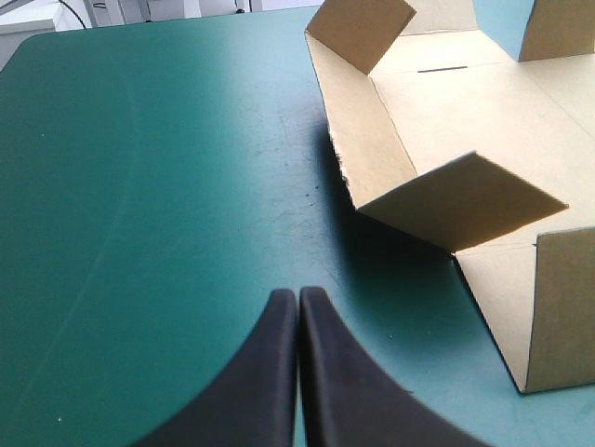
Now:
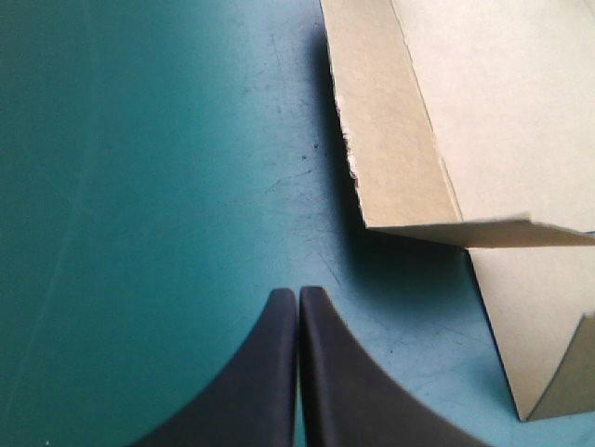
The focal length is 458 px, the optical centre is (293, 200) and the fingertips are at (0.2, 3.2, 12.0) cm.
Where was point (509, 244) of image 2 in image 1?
[485, 234]
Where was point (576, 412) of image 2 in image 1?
[576, 383]
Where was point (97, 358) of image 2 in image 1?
[113, 350]
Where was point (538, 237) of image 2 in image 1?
[506, 202]
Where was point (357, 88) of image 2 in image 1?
[347, 127]
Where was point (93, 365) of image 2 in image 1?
[109, 356]
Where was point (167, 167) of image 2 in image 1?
[190, 204]
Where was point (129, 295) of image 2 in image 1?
[148, 299]
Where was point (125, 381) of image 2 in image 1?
[138, 371]
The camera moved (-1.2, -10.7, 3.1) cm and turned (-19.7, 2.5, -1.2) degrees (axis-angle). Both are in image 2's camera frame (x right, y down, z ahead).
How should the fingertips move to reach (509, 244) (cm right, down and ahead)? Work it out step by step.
Same point in image 1: (485, 234)
Lens distortion: small
With the camera's turn undone = (485, 234) rotated by (19.7, -2.5, 1.2) degrees = (469, 78)
Disparity in y = 78 - 244 = -166 px
Pixels from centre = 78 - 200 = -122 px
Depth = (focal length * move down - pixels from centre * move ahead) / disparity = (458 * (-10.7) - (-122) * 3.1) / (-166) = (-4900.6 - (-378.2)) / (-166) = -4522.4 / (-166) = 27.2 cm
Right of the camera = (x - centre x) * depth / focal length = (509 - 293) * 27.2 / 458 = 12.8 cm
Down from the camera = (y - centre y) * depth / focal length = (244 - 200) * 27.2 / 458 = 2.6 cm
From the fingertips = (right, down, depth) - fingertips = (12.8, 2.6, 27.2) - (0.2, 3.2, 12.0) = (12.6, -0.6, 15.2) cm
Between the fingers? no
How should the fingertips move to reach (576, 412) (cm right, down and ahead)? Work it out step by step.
Same point in image 1: (576, 383)
Lens distortion: small
With the camera's turn undone = (576, 383) rotated by (19.7, -2.5, 1.2) degrees = (528, 219)
Disparity in y = 219 - 412 = -193 px
Pixels from centre = 219 - 200 = 19 px
Depth = (focal length * move down - pixels from centre * move ahead) / disparity = (458 * (-10.7) - 19 * 3.1) / (-193) = (-4900.6 - 58.9) / (-193) = -4959.5 / (-193) = 25.7 cm
Right of the camera ≈ 15.7 cm
Down from the camera ≈ 11.7 cm
From the fingertips = (right, down, depth) - fingertips = (15.7, 11.7, 25.7) - (0.2, 3.2, 12.0) = (15.5, 8.5, 13.7) cm
Between the fingers? no
